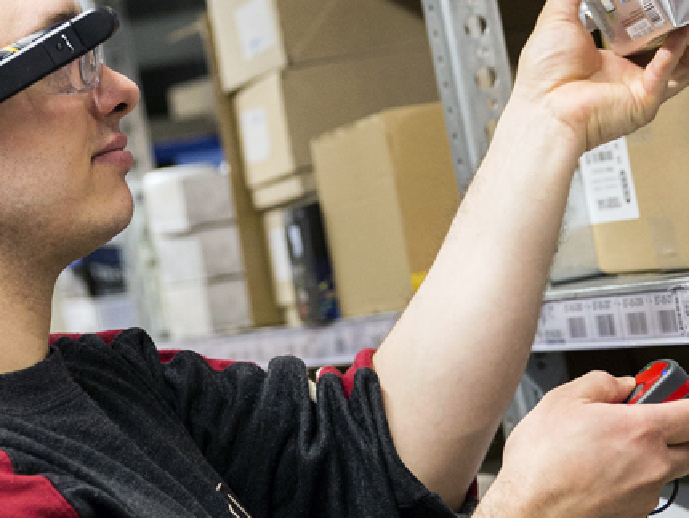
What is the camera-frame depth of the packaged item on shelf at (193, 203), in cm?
198.4
